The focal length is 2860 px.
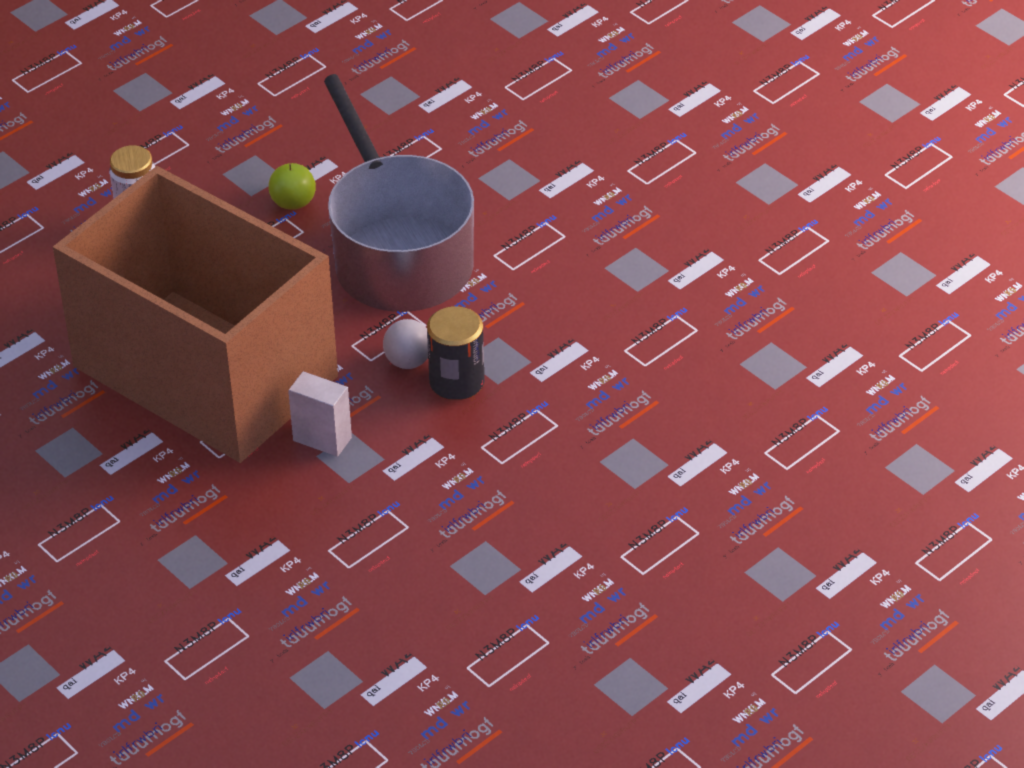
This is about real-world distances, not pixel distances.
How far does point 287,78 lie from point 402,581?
1.02 m

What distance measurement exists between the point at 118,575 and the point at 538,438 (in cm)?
58.0

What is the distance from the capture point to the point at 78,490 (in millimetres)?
3715

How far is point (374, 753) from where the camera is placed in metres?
3.41

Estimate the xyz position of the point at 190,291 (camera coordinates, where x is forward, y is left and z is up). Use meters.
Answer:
(3.944, 0.443, 0.127)

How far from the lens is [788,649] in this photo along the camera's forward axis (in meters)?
3.51

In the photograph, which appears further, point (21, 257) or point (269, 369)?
point (21, 257)

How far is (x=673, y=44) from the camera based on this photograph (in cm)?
434.8

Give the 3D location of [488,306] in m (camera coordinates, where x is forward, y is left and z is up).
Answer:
(3.948, 0.032, 0.107)

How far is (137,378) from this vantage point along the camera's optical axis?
3784 millimetres

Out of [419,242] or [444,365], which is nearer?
[444,365]

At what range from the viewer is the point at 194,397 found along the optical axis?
3719 millimetres

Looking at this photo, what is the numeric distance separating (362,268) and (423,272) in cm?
8.4

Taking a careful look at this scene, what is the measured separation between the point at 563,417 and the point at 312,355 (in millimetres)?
342

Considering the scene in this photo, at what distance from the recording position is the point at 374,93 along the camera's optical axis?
168.32 inches

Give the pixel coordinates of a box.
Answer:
[320, 413]

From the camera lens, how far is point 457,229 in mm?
4043

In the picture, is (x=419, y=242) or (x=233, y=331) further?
(x=419, y=242)

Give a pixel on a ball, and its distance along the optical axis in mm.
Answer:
(406, 344), 3817 mm
